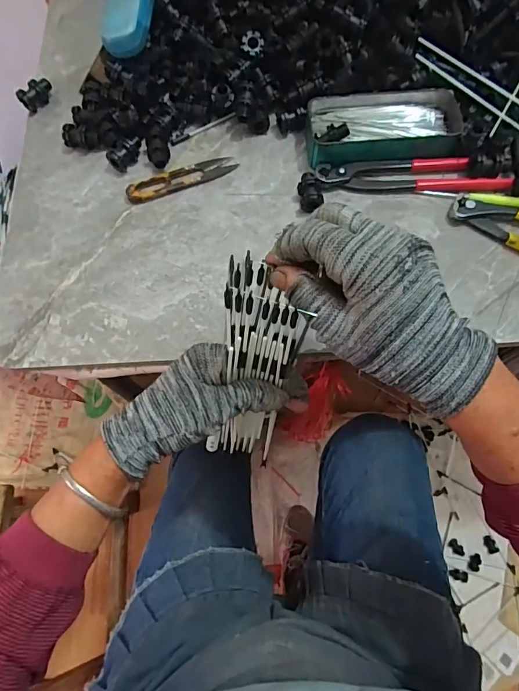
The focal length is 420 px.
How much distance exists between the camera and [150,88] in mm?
445

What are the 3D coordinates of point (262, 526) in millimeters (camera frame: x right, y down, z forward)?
(8, 446, 1031)

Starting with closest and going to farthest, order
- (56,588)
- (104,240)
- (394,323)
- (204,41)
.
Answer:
1. (394,323)
2. (56,588)
3. (104,240)
4. (204,41)

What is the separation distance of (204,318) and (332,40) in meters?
0.334

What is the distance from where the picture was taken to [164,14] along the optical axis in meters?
0.502

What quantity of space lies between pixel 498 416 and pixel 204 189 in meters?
0.353

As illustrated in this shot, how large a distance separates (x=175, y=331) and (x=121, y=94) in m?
0.287

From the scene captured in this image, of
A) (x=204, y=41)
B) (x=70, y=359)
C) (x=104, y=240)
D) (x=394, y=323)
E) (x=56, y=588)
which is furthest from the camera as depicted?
(x=204, y=41)

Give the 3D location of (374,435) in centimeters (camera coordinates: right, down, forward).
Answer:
(14.5, 11.3, 52.5)

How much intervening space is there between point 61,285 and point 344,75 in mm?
358

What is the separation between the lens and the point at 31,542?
27.0 centimetres

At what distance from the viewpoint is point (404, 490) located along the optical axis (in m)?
0.499

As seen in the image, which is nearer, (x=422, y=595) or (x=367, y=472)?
(x=422, y=595)

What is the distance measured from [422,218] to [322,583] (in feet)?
1.401

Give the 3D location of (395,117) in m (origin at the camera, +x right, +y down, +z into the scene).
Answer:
(0.148, -0.248, 0.455)

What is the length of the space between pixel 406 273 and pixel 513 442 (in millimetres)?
114

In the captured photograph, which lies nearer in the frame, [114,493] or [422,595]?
[114,493]

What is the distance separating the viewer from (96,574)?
1010mm

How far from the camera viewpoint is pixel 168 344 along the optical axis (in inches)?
15.03

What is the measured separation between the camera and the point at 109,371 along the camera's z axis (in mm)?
388

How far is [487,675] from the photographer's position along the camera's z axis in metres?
0.933

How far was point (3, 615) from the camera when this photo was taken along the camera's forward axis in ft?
0.816

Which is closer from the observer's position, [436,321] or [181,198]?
[436,321]
